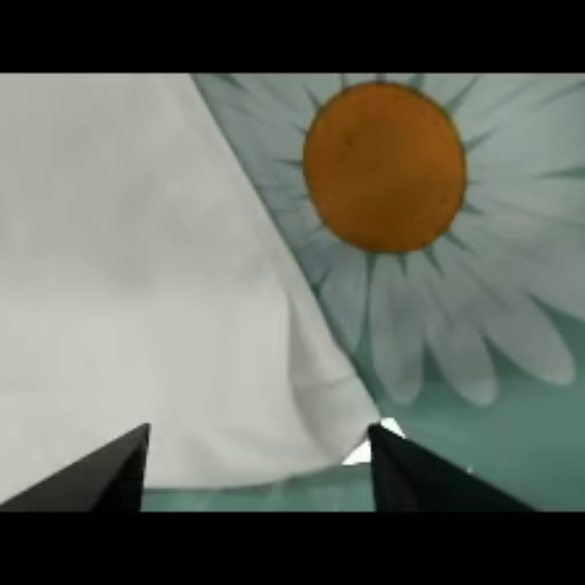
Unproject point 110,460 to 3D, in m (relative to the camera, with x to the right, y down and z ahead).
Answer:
(-0.038, 0.036, 0.160)

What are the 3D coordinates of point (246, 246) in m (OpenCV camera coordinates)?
(-0.002, -0.024, 0.183)

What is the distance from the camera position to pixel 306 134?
0.506 ft

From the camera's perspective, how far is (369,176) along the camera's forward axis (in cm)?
15.3

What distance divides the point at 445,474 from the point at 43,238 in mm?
162

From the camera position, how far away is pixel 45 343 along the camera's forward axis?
259 mm

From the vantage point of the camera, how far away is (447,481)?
149 mm

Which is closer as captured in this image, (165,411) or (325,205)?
(325,205)

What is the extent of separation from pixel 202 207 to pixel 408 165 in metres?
0.065

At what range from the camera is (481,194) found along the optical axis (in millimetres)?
142

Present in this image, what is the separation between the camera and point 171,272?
20.3cm

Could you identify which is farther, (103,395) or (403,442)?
(103,395)

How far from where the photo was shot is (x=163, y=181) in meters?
0.184

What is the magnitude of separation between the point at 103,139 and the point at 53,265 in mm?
63

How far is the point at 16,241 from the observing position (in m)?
0.231

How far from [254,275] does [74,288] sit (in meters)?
0.083

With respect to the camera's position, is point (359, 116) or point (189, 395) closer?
point (359, 116)

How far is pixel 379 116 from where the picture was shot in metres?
0.143

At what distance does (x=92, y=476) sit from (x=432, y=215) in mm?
107

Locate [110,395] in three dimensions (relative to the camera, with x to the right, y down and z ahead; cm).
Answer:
(-6.2, 3.0, 25.8)

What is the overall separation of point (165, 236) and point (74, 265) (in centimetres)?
4.8
